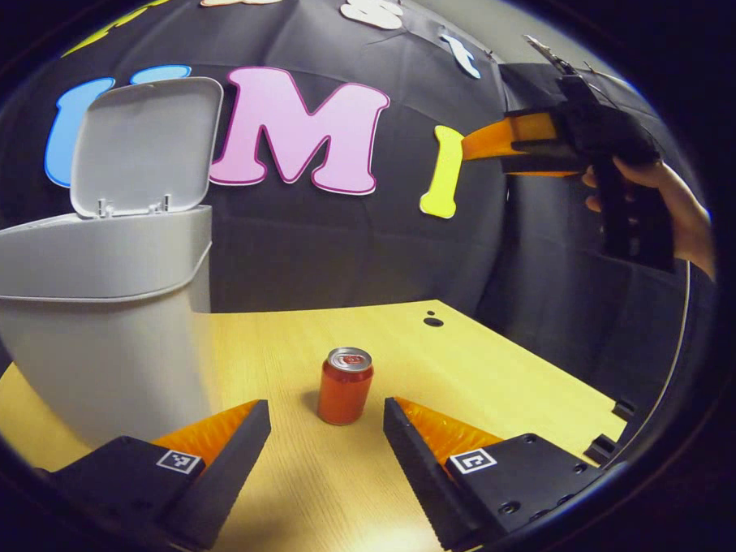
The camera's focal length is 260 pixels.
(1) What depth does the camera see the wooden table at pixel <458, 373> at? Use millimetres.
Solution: The camera is 475 mm from the wooden table at pixel <458, 373>.
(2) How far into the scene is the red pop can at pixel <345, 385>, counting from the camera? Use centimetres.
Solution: Maybe 28.4 cm.
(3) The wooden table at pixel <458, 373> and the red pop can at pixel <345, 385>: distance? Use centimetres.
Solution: I'd say 29.8 cm.
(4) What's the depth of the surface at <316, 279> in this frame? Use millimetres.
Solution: The camera is 615 mm from the surface at <316, 279>.
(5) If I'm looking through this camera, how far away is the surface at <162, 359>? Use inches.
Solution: The depth is 4.4 in.
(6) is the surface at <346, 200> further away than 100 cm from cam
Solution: No
